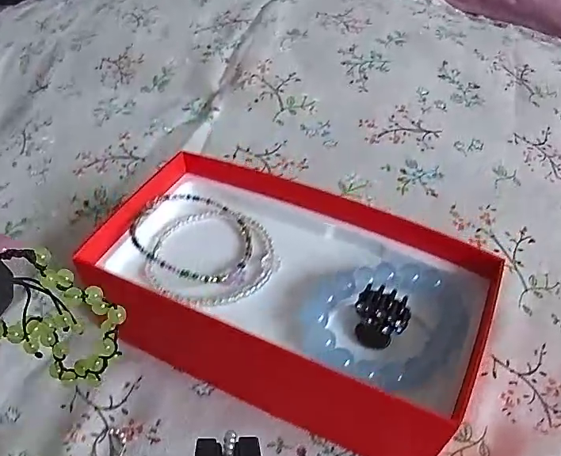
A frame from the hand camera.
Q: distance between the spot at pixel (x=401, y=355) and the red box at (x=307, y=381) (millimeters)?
Around 44 millimeters.
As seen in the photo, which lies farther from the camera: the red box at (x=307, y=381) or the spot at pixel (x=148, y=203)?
The spot at pixel (x=148, y=203).
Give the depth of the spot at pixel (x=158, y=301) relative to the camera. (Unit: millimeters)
Around 191 millimeters.
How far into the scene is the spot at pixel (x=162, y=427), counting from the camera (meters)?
Around 0.201 meters.
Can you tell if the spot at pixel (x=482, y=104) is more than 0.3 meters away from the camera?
Yes.
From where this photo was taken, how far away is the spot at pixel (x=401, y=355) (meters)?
Around 0.193 meters.
